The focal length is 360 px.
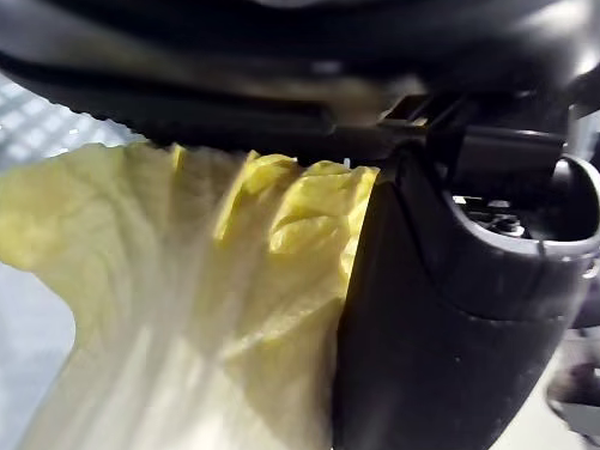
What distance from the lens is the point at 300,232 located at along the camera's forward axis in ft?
0.293

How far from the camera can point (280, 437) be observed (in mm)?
67

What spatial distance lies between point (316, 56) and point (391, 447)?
0.210ft

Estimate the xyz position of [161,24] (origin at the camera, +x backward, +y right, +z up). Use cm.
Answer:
(-4.3, -1.5, 2.2)

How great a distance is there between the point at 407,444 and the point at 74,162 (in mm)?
106

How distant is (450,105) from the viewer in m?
0.049

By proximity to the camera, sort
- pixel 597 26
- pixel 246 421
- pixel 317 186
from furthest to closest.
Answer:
pixel 317 186
pixel 246 421
pixel 597 26

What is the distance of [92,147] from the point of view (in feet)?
0.344

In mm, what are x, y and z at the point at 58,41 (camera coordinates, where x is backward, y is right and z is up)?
(-46, -29, 22)

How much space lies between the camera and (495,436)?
2.24 inches

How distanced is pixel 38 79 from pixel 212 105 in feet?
0.077

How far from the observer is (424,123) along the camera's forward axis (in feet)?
0.187

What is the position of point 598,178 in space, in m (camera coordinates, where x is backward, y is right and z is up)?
(-0.047, 0.040, 0.006)

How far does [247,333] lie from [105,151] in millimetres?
67

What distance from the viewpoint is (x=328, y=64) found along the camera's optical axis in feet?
0.144

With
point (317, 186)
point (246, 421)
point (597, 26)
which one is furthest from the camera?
point (317, 186)

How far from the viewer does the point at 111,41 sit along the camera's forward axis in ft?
0.148

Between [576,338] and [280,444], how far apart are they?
0.237 meters

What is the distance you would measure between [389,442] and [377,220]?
40 mm

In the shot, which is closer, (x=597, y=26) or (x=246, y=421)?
(x=597, y=26)

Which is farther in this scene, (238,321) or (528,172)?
(238,321)

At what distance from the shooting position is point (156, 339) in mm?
76

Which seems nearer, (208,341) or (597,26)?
(597,26)
